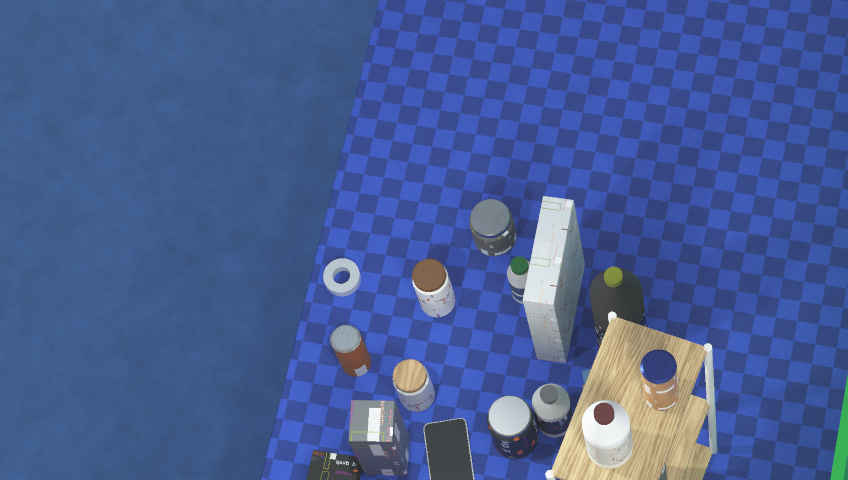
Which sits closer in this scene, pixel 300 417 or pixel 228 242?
pixel 300 417

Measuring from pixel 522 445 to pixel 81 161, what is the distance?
1690 millimetres

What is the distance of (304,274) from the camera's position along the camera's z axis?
5.332 metres

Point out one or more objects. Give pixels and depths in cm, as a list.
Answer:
- jar (492, 227): 431.7 cm

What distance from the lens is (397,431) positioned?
13.612 ft

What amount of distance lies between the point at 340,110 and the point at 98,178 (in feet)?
1.826

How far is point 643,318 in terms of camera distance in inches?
164.19

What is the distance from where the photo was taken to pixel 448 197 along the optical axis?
4455mm

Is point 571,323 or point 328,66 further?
point 328,66

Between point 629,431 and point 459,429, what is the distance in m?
0.720

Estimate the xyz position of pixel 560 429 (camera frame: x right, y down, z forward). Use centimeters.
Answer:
(23.3, 32.3, 422.6)

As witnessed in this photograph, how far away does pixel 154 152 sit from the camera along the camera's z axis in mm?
5487

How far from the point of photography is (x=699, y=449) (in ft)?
13.818

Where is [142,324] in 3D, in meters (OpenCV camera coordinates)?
(-0.607, 0.182, 5.335)

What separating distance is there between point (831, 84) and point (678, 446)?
2.785ft

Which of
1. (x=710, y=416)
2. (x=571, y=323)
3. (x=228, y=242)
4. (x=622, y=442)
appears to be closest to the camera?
(x=622, y=442)

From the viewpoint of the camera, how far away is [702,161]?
14.500 feet

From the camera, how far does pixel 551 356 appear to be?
4.289 metres
